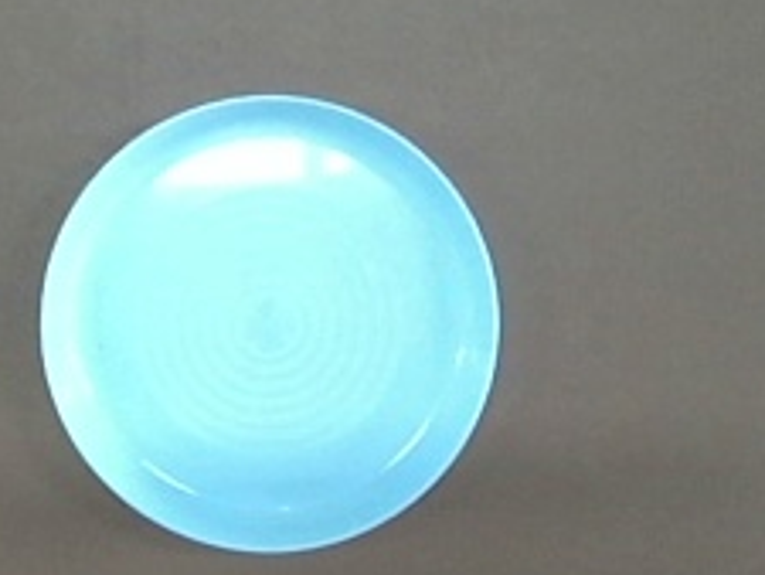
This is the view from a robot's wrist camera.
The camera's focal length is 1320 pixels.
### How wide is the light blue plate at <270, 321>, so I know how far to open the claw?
0.184 meters

